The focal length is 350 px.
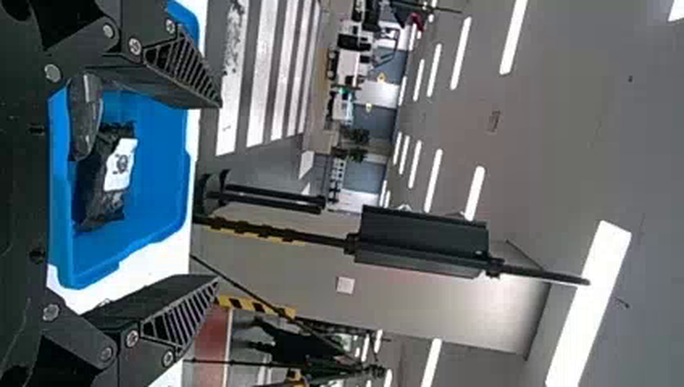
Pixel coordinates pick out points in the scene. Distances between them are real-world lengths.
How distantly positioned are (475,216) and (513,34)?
2.217 metres

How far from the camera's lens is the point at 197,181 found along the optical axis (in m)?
2.575

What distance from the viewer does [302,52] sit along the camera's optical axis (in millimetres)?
5209

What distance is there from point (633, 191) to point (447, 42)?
19.352 feet

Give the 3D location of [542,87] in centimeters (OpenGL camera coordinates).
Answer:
(187.4, 97.4, -324.6)

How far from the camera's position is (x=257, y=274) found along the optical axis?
9.065 feet

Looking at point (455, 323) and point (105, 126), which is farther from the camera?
point (455, 323)

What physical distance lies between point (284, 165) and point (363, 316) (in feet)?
10.051

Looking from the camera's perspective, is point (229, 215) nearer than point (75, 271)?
No

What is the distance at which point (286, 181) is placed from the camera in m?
5.543

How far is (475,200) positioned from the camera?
4459mm

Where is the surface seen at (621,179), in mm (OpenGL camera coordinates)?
(1700, 73, -2107)

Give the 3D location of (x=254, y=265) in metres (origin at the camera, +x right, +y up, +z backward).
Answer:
(-0.697, -0.580, -2.751)

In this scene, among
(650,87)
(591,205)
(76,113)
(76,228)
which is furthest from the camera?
(591,205)

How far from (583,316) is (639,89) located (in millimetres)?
1448

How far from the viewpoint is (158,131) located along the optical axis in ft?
1.719

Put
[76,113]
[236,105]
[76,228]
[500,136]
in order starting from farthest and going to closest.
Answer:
[500,136] > [236,105] > [76,228] > [76,113]

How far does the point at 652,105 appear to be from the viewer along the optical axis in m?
1.978

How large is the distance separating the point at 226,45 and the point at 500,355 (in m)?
3.543

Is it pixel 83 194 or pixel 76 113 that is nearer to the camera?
pixel 76 113

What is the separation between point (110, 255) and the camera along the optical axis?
40.9cm

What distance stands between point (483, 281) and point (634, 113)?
146.7 centimetres

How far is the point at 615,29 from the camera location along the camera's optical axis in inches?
94.23
